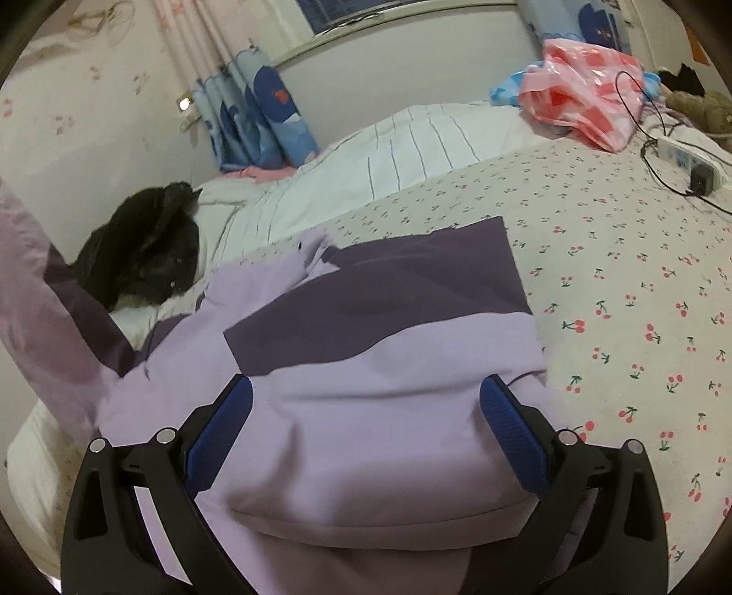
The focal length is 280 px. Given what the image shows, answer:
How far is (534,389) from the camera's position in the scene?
135mm

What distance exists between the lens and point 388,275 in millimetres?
207

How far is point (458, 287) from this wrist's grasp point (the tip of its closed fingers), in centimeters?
9.4

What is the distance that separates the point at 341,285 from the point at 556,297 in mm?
185

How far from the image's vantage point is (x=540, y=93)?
360mm

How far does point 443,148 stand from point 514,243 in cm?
32.0

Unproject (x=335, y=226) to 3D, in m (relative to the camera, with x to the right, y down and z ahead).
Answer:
(-0.054, -0.124, 0.489)

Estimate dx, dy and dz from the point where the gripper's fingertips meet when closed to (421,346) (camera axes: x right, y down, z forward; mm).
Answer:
(32, -7, 33)

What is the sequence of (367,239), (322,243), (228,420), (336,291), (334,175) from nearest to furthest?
1. (228,420)
2. (336,291)
3. (322,243)
4. (367,239)
5. (334,175)

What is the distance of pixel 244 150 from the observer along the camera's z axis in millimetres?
797

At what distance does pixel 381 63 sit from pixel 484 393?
949mm

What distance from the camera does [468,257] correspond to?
20.1 centimetres

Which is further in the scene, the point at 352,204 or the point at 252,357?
the point at 352,204

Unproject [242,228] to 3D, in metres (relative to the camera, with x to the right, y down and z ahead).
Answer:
(-0.317, -0.174, 0.659)

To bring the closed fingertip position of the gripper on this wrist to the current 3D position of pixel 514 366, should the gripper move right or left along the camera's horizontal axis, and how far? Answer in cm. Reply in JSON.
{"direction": "right", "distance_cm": 8.5}

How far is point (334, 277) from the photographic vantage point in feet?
0.726

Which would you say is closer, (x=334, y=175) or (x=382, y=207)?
(x=382, y=207)

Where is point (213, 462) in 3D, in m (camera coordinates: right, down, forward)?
(-0.050, 0.055, 0.071)

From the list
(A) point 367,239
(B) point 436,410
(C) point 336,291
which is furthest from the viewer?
(A) point 367,239

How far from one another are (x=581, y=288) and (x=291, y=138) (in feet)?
2.750

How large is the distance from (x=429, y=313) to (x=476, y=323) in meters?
0.032

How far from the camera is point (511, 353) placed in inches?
5.80

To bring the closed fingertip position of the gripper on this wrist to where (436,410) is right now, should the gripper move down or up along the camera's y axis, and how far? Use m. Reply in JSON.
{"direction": "down", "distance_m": 0.027}

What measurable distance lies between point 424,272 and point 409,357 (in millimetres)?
67

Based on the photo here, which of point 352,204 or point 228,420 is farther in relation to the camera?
point 352,204

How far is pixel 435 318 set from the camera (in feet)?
0.572

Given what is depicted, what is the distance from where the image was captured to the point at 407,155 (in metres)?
0.519
